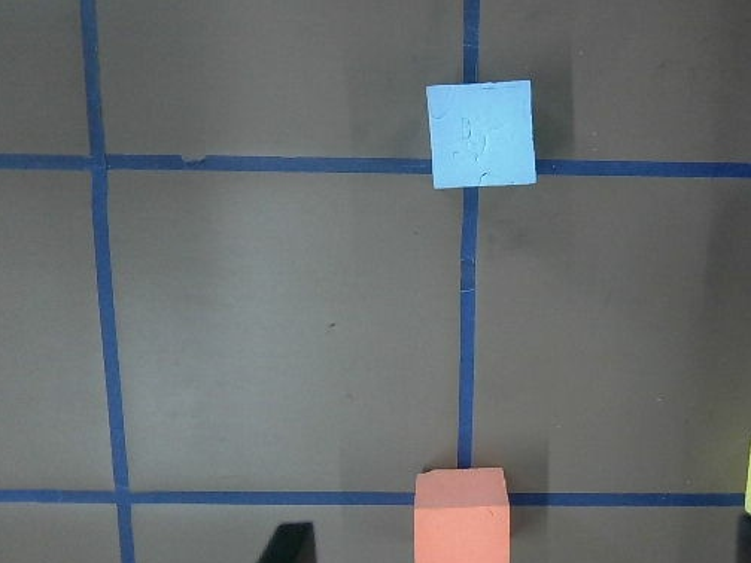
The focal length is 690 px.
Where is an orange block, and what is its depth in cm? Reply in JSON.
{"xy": [464, 527], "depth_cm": 44.4}
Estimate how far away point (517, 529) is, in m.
0.51
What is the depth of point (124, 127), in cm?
45.1
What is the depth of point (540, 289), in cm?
47.7
